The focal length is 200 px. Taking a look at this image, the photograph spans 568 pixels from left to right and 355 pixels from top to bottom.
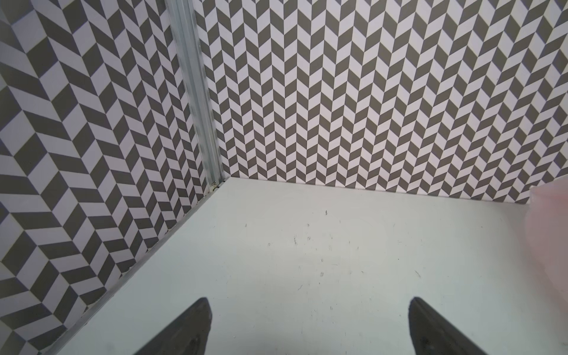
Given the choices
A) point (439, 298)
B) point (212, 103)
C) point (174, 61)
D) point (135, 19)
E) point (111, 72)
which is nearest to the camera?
point (439, 298)

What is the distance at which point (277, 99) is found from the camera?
0.425m

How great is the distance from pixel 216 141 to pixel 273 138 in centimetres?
13.9

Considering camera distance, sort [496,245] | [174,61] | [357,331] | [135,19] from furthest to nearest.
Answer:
[174,61] > [496,245] > [135,19] > [357,331]

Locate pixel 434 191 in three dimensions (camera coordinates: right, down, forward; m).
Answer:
(0.321, 0.003, 0.474)

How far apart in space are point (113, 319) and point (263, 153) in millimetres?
364

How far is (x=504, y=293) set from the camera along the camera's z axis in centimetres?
24.9

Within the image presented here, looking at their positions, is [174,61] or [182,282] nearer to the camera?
[182,282]

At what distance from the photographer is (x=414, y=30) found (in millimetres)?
344

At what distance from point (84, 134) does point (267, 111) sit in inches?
11.52

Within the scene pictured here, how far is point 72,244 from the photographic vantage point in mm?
238

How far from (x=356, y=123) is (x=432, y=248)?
0.263 metres

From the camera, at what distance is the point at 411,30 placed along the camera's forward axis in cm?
34.4

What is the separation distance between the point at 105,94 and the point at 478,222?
0.624 metres

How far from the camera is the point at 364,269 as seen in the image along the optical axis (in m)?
0.275

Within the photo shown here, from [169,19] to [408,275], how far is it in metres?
0.546

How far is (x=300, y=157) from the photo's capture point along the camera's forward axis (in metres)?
0.479

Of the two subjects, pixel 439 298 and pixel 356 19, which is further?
pixel 356 19

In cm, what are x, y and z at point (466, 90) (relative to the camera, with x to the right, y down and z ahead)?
(31.6, -17.9, 37.7)

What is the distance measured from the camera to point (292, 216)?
37.1cm

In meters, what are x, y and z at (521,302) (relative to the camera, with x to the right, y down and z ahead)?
(0.270, 0.128, 0.240)

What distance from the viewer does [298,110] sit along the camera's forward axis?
0.430 m

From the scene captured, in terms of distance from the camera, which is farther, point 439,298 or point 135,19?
point 135,19
